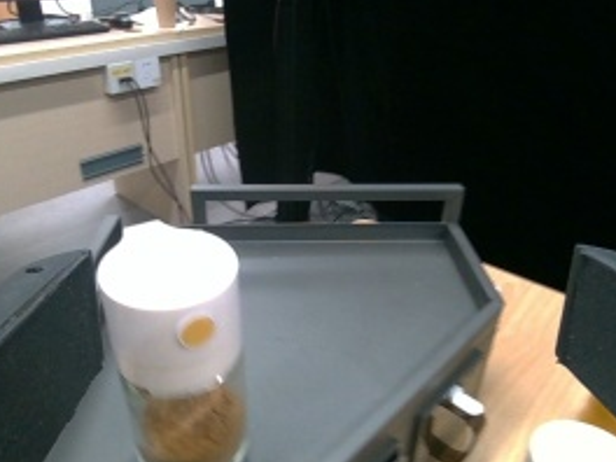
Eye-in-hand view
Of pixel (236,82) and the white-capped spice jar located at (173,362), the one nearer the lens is the white-capped spice jar located at (173,362).
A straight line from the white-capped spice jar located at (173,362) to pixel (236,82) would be 142 cm long.
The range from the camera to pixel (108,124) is 152 cm.
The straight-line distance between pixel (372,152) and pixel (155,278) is 128 cm.
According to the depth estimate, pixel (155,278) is 19 cm from the camera.
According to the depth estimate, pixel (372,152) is 143 cm from the camera.
